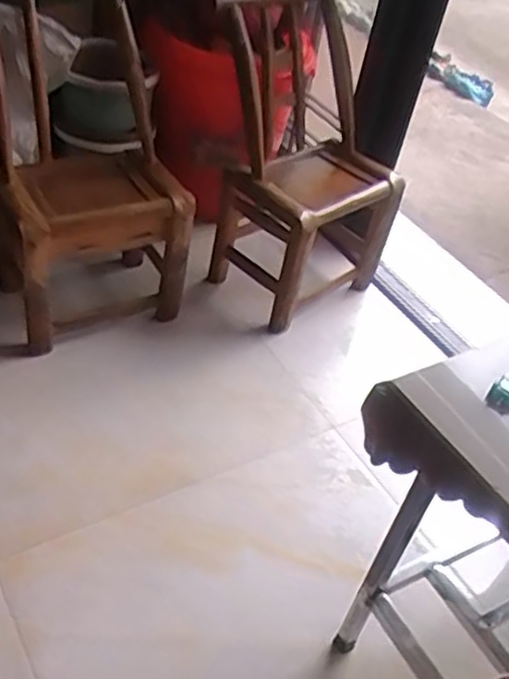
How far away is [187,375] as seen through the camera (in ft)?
5.342

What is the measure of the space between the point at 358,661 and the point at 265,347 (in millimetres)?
739

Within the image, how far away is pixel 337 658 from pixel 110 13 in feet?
4.644

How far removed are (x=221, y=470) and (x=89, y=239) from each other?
584 mm

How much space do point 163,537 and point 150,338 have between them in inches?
20.76

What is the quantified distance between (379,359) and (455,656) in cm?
91.5

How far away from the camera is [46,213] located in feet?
4.719

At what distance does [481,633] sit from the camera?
1112 mm

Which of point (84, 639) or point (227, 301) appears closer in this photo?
point (84, 639)

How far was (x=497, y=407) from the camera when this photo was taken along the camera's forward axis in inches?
31.83

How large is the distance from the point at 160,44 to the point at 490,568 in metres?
1.417

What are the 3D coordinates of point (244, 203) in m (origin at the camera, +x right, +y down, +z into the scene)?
(-0.023, -0.304, 1.614)

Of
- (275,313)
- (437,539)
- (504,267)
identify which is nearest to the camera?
(437,539)

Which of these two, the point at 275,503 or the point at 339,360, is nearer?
the point at 275,503

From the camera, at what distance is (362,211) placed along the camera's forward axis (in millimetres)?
1723

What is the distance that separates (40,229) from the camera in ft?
4.560

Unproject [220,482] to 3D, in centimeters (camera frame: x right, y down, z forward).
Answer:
(-6.9, 28.9, 143.2)

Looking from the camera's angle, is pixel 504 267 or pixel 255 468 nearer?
pixel 255 468

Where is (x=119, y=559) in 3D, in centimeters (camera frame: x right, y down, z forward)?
(-24.8, 40.3, 129.1)

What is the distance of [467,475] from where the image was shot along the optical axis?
72.8cm

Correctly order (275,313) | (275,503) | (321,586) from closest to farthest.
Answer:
(321,586) < (275,503) < (275,313)

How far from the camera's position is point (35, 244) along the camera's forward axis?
4.586 ft

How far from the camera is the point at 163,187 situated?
1.531 meters
